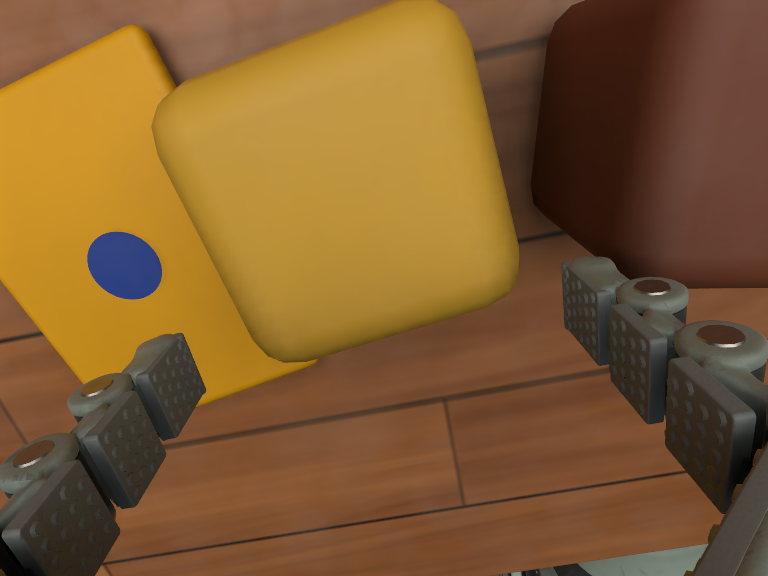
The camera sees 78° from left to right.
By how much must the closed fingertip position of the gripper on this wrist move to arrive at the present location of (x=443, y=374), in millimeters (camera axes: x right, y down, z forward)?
(38, 38, 130)

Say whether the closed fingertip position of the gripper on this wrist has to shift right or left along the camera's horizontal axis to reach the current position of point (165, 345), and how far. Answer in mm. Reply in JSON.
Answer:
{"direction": "left", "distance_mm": 61}

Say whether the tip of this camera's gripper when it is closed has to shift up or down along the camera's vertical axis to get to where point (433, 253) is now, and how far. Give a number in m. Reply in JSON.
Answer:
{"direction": "up", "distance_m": 0.022}

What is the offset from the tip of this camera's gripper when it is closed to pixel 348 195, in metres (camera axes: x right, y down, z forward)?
(-0.006, -0.037, -0.024)

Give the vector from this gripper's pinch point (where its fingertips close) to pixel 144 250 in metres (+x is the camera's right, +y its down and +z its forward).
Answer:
(-0.114, -0.031, 0.084)

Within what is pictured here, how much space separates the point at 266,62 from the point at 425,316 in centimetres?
8.0

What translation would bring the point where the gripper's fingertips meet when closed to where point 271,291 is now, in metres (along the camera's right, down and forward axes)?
(-0.029, -0.012, -0.013)

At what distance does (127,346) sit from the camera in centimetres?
25.5

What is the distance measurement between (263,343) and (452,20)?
102 millimetres

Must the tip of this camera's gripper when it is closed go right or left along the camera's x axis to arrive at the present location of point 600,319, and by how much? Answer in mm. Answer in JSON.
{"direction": "right", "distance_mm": 58}

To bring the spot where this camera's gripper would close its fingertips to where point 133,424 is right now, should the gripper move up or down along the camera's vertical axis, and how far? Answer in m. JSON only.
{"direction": "down", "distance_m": 0.021}

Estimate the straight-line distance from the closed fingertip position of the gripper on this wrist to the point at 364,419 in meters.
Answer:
0.16

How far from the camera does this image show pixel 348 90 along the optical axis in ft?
0.38

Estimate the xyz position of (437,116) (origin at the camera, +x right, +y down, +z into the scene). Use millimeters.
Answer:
(13, -42, 118)

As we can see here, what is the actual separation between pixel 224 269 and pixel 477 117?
0.266ft

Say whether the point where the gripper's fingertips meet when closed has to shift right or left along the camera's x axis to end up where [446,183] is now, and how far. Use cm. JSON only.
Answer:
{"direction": "right", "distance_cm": 1.9}

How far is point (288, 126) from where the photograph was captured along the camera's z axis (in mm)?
118

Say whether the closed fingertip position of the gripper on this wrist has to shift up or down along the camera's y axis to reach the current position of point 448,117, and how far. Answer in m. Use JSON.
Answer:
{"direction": "up", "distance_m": 0.055}

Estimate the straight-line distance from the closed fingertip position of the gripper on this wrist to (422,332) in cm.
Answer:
12.1

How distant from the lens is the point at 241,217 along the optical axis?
0.13 metres
